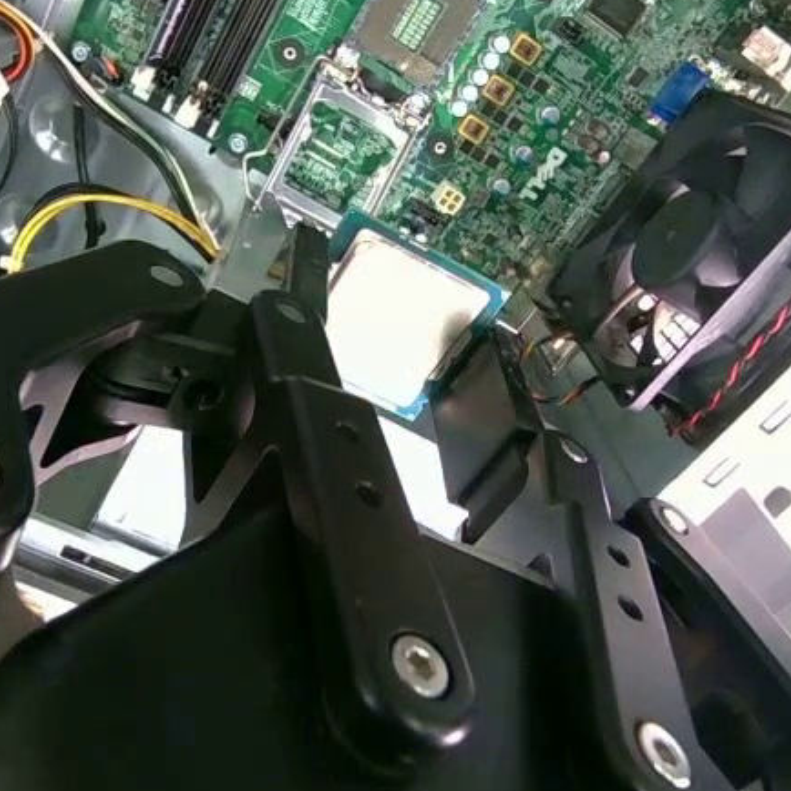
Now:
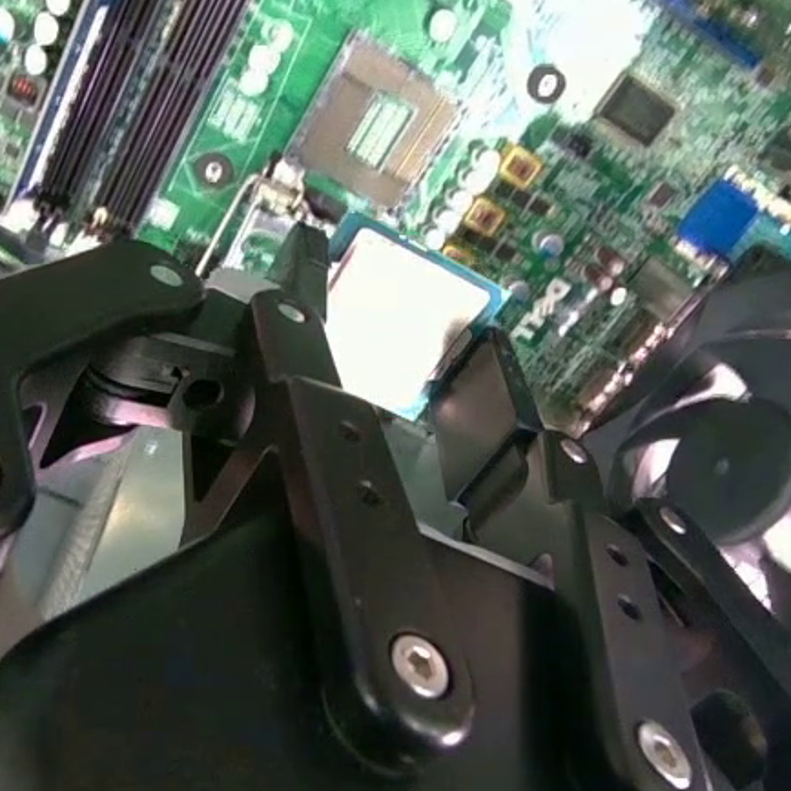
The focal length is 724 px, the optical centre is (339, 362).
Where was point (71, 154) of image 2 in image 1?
[184, 34]
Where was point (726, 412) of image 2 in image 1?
[675, 203]
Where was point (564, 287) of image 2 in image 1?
[561, 154]
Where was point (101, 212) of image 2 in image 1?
[202, 84]
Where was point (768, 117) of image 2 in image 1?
[720, 13]
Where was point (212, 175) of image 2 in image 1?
[288, 57]
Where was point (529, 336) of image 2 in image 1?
[534, 197]
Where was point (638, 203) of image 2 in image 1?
[619, 83]
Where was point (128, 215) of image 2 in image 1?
[223, 87]
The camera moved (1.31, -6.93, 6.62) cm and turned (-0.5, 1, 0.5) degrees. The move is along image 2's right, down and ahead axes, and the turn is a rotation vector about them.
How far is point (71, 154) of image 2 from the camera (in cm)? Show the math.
Same point in image 1: (184, 34)
Lens distortion: small
With the camera's turn undone = (184, 34) rotated by (0.5, -1, -0.5) degrees = (167, 26)
Parallax in y = 26 − 154 = -128 px
Pixels from centre = 26 − 362 = -336 px
Depth = (focal length × move down − pixels from centre × move ahead) ÷ parallax = (724 × (-6.93) − (-336) × 6.62) ÷ (-128) = (-5017.32 − (-2224.32)) ÷ (-128) = -2793 ÷ (-128) = 21.8 cm
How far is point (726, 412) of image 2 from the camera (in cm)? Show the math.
Same point in image 1: (675, 203)
Lens distortion: small
With the camera's turn undone = (675, 203) rotated by (0.5, -1, -0.5) degrees = (659, 195)
Parallax in y = 195 − 412 = -217 px
Pixels from centre = 195 − 362 = -167 px
Depth = (focal length × move down − pixels from centre × move ahead) ÷ parallax = (724 × (-6.93) − (-167) × 6.62) ÷ (-217) = (-5017.32 − (-1105.54)) ÷ (-217) = -3911.78 ÷ (-217) = 18.0 cm
